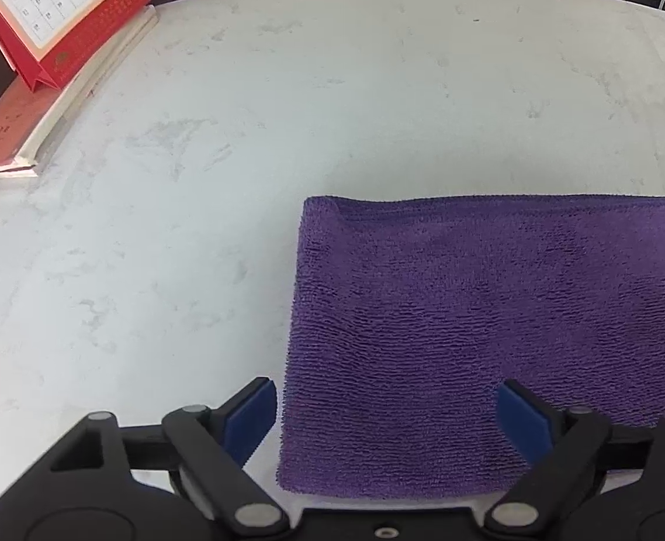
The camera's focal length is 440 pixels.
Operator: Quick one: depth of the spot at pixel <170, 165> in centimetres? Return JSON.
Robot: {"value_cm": 31.7}
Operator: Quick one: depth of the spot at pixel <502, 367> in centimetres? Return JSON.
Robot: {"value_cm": 18.4}
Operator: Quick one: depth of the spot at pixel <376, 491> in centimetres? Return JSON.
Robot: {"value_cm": 17.3}
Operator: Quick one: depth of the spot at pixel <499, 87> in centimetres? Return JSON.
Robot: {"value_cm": 29.6}
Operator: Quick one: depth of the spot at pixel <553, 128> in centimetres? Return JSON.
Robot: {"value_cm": 26.7}
